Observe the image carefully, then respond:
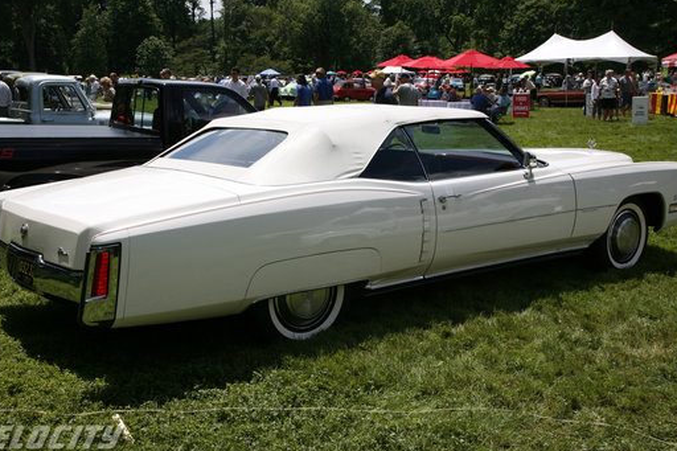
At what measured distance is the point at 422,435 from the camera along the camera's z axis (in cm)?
316

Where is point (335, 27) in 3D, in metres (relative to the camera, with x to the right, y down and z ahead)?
(-0.35, -20.69, 71.84)

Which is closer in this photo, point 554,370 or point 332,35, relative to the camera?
point 554,370

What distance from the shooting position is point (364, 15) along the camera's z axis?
2941 inches

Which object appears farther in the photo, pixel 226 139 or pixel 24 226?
pixel 226 139

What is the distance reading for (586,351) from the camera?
4204mm

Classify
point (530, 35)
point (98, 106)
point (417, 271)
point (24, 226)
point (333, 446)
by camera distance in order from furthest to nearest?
1. point (530, 35)
2. point (98, 106)
3. point (417, 271)
4. point (24, 226)
5. point (333, 446)

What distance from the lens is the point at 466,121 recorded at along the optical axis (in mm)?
5190

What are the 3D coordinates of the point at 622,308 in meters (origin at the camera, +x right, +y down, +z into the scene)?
(1.99, 0.58, 4.91)

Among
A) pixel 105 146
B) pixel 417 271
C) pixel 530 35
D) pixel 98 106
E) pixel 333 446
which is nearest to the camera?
pixel 333 446

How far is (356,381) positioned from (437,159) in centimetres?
185

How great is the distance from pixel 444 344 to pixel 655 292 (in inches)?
78.8

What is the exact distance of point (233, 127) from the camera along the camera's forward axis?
4.85 m

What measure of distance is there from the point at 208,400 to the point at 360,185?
157 cm

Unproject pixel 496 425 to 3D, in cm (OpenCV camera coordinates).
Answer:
(74, 94, 329)

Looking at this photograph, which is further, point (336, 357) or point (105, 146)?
point (105, 146)

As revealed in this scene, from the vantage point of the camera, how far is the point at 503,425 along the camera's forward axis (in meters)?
3.29

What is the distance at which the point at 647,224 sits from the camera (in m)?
6.00

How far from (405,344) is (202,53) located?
63378 millimetres

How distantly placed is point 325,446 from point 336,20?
72321 millimetres

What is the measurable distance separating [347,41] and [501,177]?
69.5 metres

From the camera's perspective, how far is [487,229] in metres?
4.77

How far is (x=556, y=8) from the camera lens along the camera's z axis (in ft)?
207
